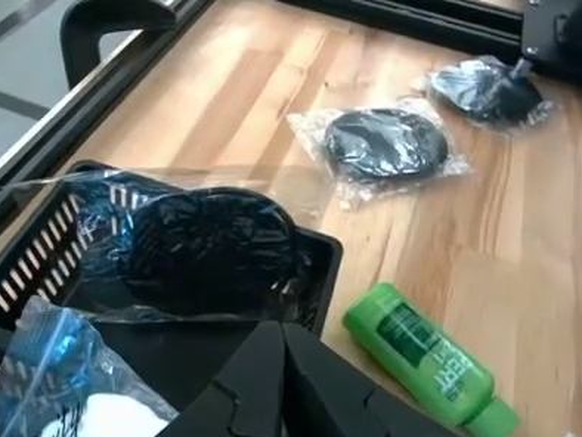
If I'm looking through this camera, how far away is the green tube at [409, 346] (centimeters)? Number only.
25.7
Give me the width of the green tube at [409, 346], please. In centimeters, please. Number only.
3.5
